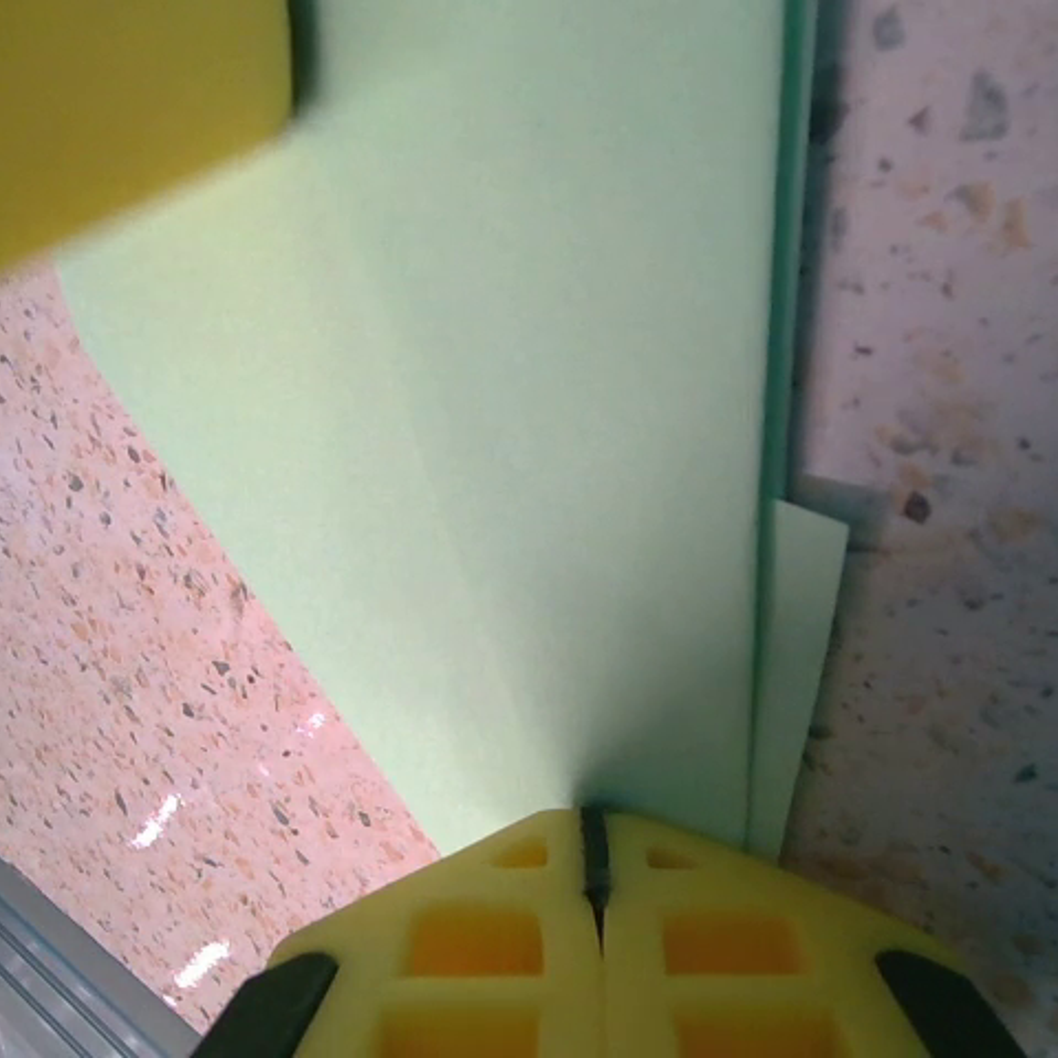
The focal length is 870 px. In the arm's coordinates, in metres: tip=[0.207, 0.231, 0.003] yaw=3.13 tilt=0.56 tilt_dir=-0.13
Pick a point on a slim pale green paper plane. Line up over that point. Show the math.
Slim pale green paper plane: at (441, 351)
Spot straight below the gripper: (611, 853)
Offset right in the image: about -0.017 m
Offset up in the image: about 0.053 m
Image right, in the arm's axes = (cos(yaw), sin(yaw)) = (cos(3.13), sin(3.13)) = (-1.000, 0.012)
Image up, in the arm's axes = (-sin(yaw), cos(yaw)) = (-0.012, -1.000)
Move = offset right * image right + offset up * image up = -0.017 * (-1.000, 0.012) + 0.053 * (-0.012, -1.000) = (0.016, -0.053) m
Goal = tip + move = (0.207, 0.231) + (0.016, -0.053) = (0.223, 0.178) m
Length of the move = sqrt(0.016^2 + (-0.053)^2) = 0.055 m
Lined up before the move (within 0.02 m)? 0.055 >= 0.02, so no
